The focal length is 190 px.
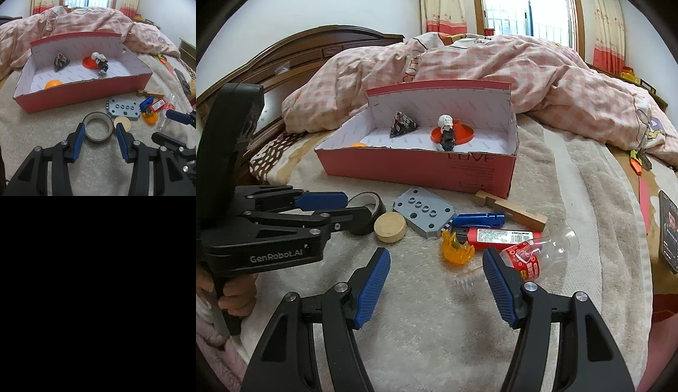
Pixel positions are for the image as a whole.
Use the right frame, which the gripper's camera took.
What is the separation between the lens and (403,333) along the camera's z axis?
0.367 feet

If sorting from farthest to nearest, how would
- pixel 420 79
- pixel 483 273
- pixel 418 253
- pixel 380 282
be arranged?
pixel 420 79
pixel 418 253
pixel 483 273
pixel 380 282

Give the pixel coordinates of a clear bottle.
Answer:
(536,256)

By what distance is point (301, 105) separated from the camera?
406mm

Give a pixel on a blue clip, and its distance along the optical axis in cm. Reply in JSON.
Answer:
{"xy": [478, 219], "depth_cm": 16.6}

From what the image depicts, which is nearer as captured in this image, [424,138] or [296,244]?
[296,244]

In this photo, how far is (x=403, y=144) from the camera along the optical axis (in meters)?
0.292

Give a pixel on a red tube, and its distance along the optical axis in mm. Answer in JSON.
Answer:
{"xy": [503, 235], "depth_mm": 150}

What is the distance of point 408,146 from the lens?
286mm

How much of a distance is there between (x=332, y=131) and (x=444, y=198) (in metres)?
0.471

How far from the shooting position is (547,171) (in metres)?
0.212

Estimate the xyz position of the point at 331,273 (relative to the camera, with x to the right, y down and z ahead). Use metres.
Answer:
(-0.103, 0.070, 0.150)

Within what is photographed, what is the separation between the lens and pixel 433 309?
12.5 cm

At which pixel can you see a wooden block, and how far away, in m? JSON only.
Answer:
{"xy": [510, 208], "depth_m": 0.165}

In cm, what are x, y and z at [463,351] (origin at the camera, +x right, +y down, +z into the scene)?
(1.9, 10.5, 9.9)

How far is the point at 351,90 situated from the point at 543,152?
49.0 centimetres

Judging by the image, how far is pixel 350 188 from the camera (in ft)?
0.771

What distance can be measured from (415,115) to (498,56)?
225 millimetres

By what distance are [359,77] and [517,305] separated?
556 millimetres

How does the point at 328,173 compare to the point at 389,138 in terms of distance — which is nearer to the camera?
the point at 328,173

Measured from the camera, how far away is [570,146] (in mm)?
260
